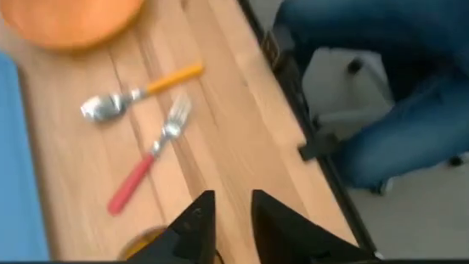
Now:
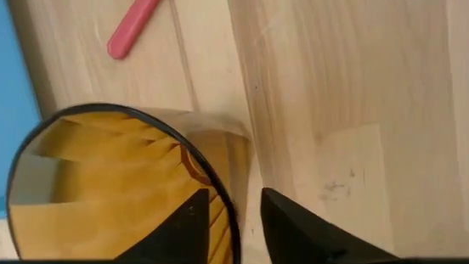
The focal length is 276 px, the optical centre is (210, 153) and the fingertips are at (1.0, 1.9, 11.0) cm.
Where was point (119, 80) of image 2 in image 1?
[113, 227]
